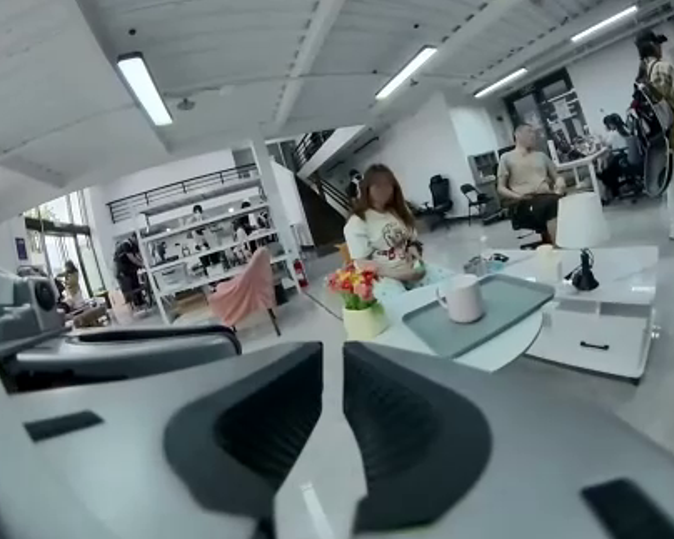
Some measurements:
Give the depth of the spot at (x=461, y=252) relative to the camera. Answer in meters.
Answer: Roughly 3.510 meters.
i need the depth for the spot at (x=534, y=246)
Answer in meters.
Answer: Roughly 2.032 meters.
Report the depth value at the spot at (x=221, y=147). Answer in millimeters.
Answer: Roughly 3614 millimeters.
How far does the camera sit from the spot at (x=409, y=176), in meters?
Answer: Roughly 5.648 meters.
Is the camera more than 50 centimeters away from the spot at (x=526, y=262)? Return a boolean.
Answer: True
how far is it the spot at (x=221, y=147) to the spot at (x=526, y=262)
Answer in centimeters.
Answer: Roughly 430.9 centimeters.
